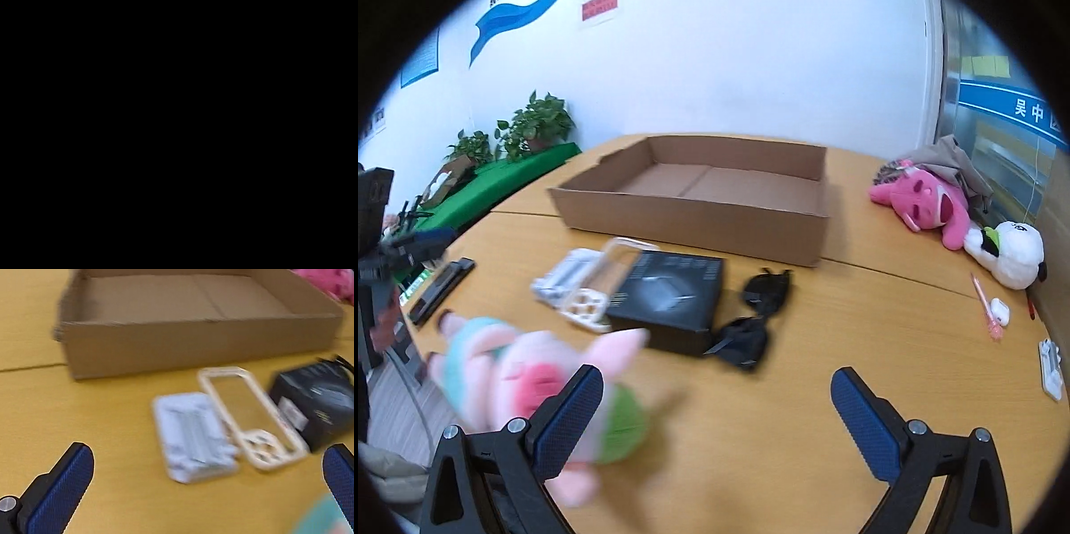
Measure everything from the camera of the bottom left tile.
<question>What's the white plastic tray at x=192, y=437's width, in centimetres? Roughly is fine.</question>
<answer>7 cm wide.</answer>
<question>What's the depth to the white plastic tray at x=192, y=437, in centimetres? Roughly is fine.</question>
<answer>About 27 cm.</answer>
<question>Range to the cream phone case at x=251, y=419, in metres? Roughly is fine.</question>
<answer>Roughly 0.32 m from the viewpoint.</answer>
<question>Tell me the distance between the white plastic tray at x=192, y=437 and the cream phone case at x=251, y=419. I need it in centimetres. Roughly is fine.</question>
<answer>Estimated: 9 cm.</answer>
